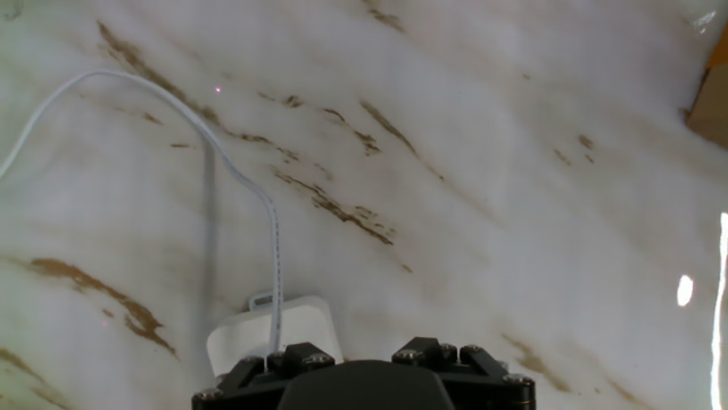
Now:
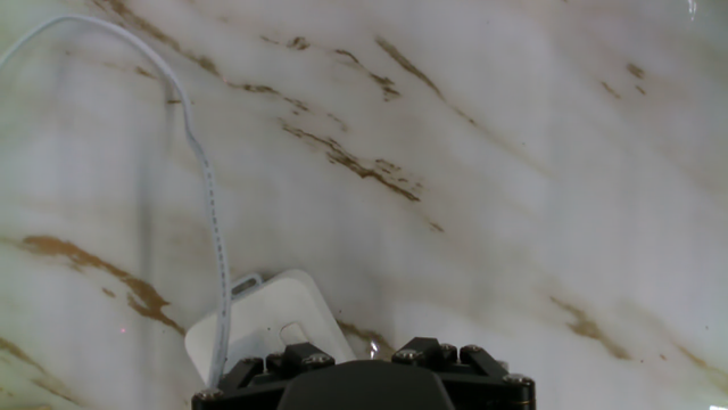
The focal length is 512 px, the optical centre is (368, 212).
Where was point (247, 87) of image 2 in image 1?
[244, 136]
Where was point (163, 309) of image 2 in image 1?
[157, 330]
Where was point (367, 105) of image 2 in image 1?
[351, 158]
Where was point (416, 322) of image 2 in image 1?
[384, 350]
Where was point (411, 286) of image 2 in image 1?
[381, 319]
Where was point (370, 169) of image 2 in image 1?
[350, 214]
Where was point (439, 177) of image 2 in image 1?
[411, 224]
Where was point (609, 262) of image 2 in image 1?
[554, 306]
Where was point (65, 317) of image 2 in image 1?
[66, 333]
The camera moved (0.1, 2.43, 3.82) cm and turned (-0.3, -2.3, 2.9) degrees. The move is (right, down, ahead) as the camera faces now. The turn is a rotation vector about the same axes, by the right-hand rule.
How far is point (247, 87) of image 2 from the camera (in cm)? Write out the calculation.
In image 1: (244, 136)
Lens distortion: small
Corrected for the turn = (244, 136) rotated by (0.3, 2.3, -2.9) degrees = (262, 140)
Disparity in y = 140 - 87 = 53 px
Pixels from centre = 140 - 212 = -72 px
Depth = (focal length * move down - pixels from centre * move ahead) / disparity = (512 * 2.43 - (-72) * 3.82) / 53 = (1244.16 - (-275.04)) / 53 = 1519.2 / 53 = 28.7 cm
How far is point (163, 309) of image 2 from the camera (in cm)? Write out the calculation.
In image 1: (157, 330)
Lens distortion: small
Corrected for the turn = (157, 330) rotated by (0.3, 2.3, -2.9) degrees = (187, 335)
Disparity in y = 335 - 309 = 26 px
Pixels from centre = 335 - 212 = 123 px
Depth = (focal length * move down - pixels from centre * move ahead) / disparity = (512 * 2.43 - 123 * 3.82) / 26 = (1244.16 - 469.86) / 26 = 774.3 / 26 = 29.8 cm
